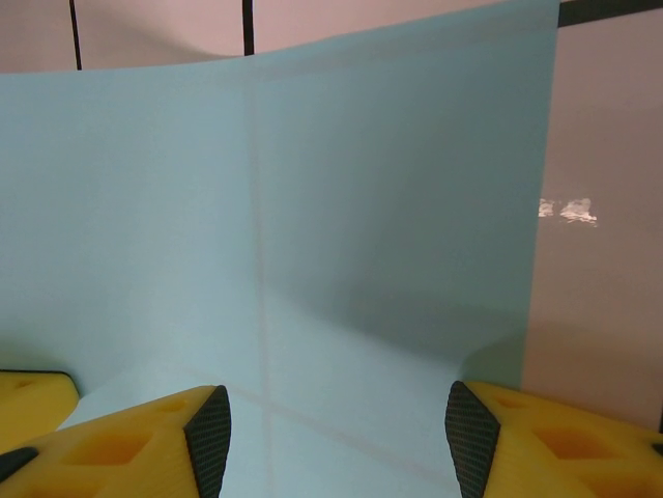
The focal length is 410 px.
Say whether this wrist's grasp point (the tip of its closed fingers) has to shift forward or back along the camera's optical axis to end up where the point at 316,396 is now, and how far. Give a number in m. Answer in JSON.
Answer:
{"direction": "forward", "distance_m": 0.027}

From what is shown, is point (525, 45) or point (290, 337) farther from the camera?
point (290, 337)

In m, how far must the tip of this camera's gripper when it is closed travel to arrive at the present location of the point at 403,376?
0.02

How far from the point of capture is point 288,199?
11.4 centimetres

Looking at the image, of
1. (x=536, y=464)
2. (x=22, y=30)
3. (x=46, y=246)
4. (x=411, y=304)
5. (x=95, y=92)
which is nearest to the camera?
(x=536, y=464)

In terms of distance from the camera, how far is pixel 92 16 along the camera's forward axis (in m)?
0.15

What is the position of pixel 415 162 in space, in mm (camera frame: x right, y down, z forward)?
(19, -20, 90)

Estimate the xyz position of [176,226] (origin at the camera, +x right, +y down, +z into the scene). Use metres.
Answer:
(-0.055, -0.010, 0.147)

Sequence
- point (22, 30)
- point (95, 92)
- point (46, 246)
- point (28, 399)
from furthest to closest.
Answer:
point (46, 246), point (22, 30), point (95, 92), point (28, 399)

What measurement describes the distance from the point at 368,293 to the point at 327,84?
0.172ft

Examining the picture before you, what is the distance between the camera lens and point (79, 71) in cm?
16.8

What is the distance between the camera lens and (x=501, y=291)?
0.276ft

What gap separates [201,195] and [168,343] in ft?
0.22

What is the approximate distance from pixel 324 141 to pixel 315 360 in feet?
0.20

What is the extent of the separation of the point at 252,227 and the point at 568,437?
0.09 meters

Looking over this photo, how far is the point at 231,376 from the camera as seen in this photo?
0.14 metres

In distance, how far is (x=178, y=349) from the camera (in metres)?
0.16

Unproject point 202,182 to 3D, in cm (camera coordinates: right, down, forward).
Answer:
(-4.2, -2.3, 13.4)

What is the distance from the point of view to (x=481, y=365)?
89mm

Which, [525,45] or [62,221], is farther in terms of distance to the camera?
[62,221]

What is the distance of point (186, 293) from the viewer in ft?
0.49

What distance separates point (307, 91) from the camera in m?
0.10

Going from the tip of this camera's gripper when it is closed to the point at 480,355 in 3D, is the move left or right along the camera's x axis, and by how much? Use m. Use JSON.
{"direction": "right", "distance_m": 0.031}

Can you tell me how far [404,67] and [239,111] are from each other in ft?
0.17

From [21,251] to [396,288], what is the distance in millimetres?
249

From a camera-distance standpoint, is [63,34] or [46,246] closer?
[63,34]

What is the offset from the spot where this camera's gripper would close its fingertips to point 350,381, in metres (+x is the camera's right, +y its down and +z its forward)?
(0.003, 0.000, 0.019)
